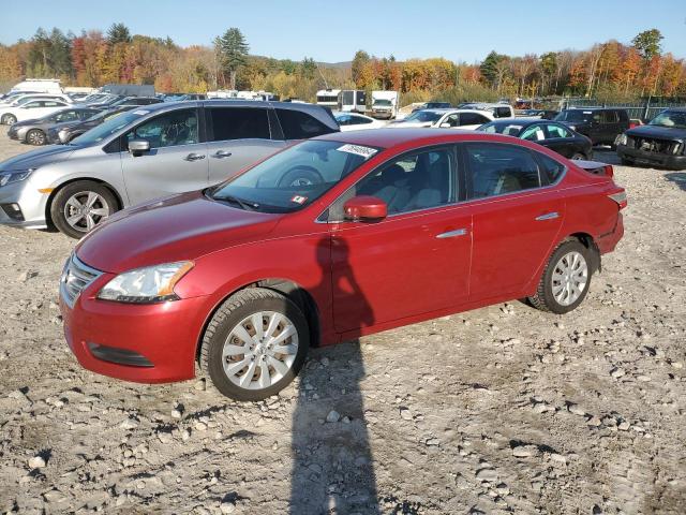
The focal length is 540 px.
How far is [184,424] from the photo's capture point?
321 cm

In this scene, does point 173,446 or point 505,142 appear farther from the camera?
point 505,142

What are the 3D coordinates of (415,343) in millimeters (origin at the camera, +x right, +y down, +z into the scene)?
(573, 684, 4316)

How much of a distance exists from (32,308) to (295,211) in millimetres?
2863

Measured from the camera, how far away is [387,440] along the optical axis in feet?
10.2

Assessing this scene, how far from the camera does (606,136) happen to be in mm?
19297

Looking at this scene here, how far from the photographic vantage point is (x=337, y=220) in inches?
140

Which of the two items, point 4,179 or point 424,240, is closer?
point 424,240

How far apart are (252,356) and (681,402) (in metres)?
2.81

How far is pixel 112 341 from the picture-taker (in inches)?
123

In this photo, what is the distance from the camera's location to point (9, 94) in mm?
37844

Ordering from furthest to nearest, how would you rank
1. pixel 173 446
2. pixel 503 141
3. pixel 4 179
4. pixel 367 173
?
1. pixel 4 179
2. pixel 503 141
3. pixel 367 173
4. pixel 173 446

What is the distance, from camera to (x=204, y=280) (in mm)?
3111

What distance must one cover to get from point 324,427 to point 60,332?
2477 mm

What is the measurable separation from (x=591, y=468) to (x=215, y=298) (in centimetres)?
227

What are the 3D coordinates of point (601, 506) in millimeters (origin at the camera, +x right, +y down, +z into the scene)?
(1259, 1212, 2648)

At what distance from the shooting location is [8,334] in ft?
14.2

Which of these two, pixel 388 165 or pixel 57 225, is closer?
pixel 388 165

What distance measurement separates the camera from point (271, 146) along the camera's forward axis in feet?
25.4

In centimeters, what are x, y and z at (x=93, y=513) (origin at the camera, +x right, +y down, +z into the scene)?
(-117, 120, 255)

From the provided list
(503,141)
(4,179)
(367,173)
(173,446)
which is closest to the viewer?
(173,446)

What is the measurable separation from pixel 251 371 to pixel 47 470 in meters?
1.18

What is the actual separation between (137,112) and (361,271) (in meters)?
5.54
